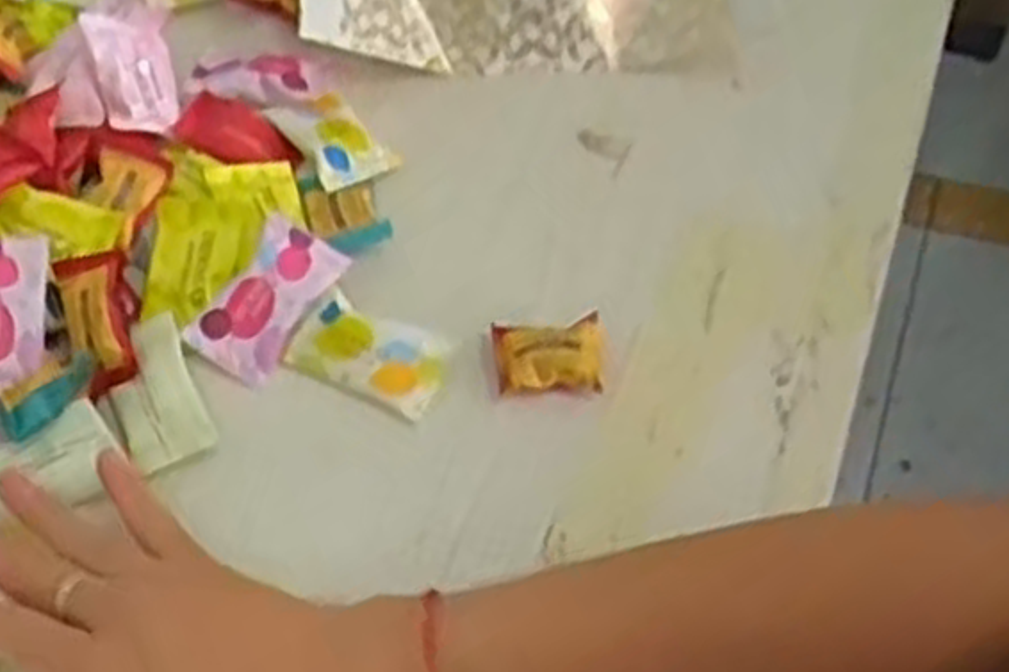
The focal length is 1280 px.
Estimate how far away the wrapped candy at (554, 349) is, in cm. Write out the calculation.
Opposite edges: (492, 355), (604, 355)
Real size ≈ 4.3 cm
Size in pixels = 604 - 492 = 112 px
Distance = focal length × real size / size in pixels = 1280 × 4.3 / 112 = 49.1 cm
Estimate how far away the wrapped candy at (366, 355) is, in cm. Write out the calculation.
Opposite edges: (303, 322), (439, 390)
Real size ≈ 5.9 cm
Size in pixels = √((439 - 303)² + (390 - 322)²) = 152 px
Distance = focal length × real size / size in pixels = 1280 × 5.9 / 152 = 49.7 cm
